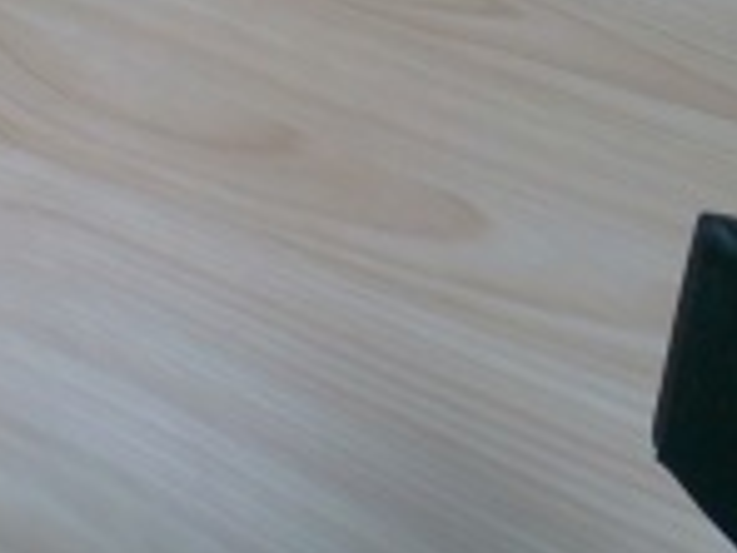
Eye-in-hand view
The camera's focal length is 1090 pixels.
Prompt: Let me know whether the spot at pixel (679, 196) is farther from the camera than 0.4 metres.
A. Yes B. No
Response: B. No

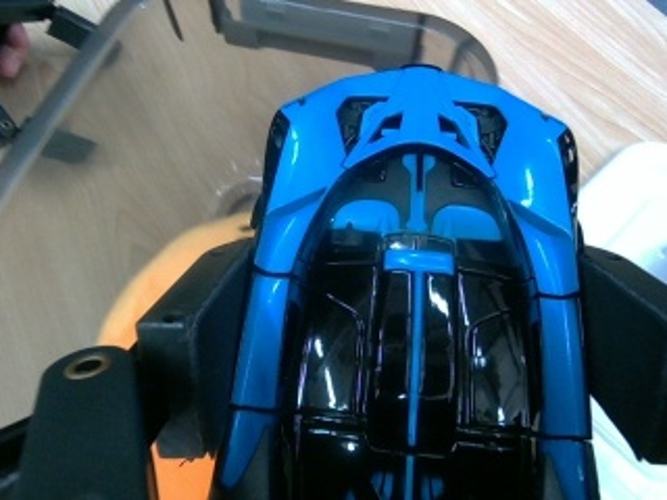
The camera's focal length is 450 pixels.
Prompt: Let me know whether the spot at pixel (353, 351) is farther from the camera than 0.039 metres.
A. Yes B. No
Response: A. Yes

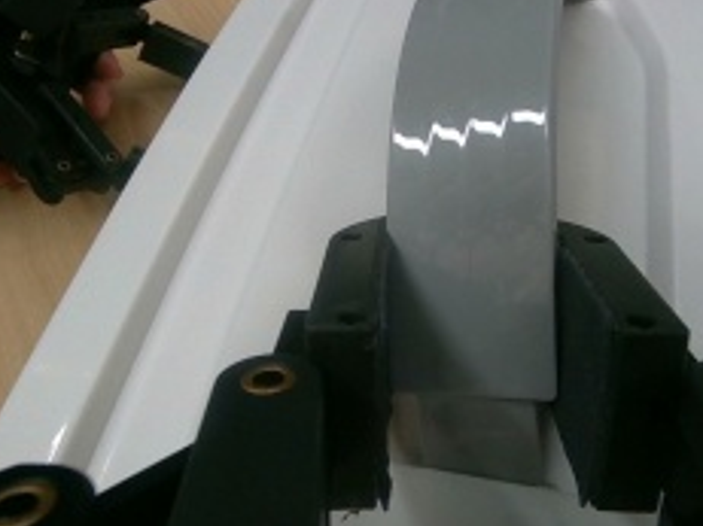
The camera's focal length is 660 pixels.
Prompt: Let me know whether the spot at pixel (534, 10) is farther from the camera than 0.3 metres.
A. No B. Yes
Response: A. No

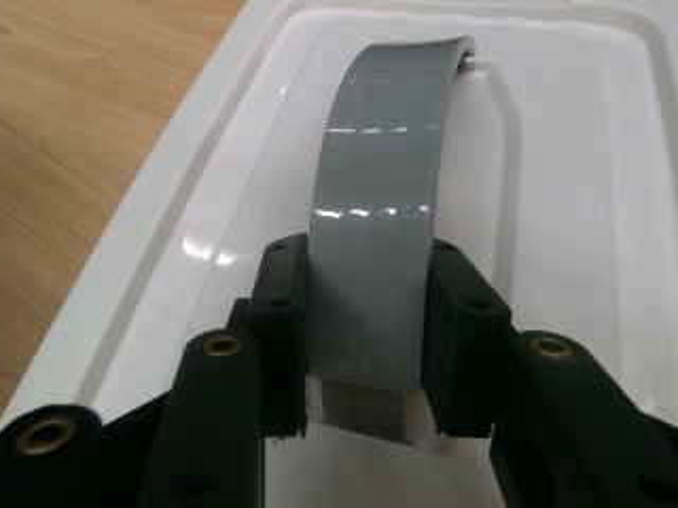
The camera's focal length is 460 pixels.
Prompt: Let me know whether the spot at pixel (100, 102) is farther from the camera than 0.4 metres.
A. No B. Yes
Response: A. No

